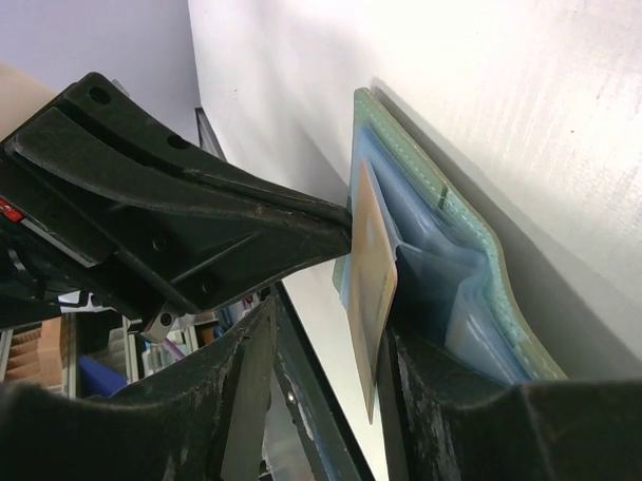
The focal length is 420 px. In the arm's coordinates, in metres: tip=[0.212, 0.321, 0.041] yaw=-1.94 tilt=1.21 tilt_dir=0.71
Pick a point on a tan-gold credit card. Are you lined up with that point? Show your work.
Tan-gold credit card: at (374, 269)
Spot straight below the gripper: (357, 302)
Offset right in the picture: about 0.016 m
Offset up in the picture: about 0.020 m
Picture right, in the arm's axes = (cos(yaw), sin(yaw)) = (cos(-1.94), sin(-1.94)) = (-0.361, -0.933)
Picture up, in the arm's axes = (-sin(yaw), cos(yaw)) = (0.933, -0.361)
Move = offset right * picture right + offset up * picture up = 0.016 * (-0.361, -0.933) + 0.020 * (0.933, -0.361) = (0.013, -0.022) m
Goal = tip + move = (0.212, 0.321) + (0.013, -0.022) = (0.225, 0.299) m
Distance to move = sqrt(0.013^2 + (-0.022)^2) = 0.026 m
Lined up (within 0.02 m)? 0.026 >= 0.02, so no
